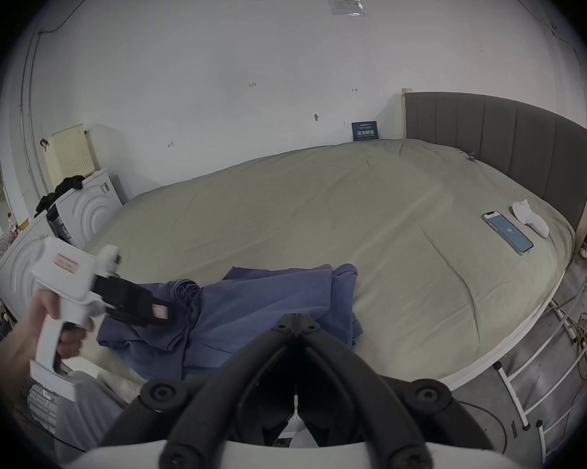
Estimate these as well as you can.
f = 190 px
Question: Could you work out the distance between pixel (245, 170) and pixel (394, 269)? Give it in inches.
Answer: It's about 32.2 in.

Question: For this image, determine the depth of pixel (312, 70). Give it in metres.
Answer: Around 0.861 m.

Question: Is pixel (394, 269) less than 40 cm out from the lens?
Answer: Yes.

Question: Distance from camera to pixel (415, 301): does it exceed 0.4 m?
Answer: No.

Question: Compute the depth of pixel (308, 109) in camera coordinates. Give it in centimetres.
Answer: 100.3 cm or so.

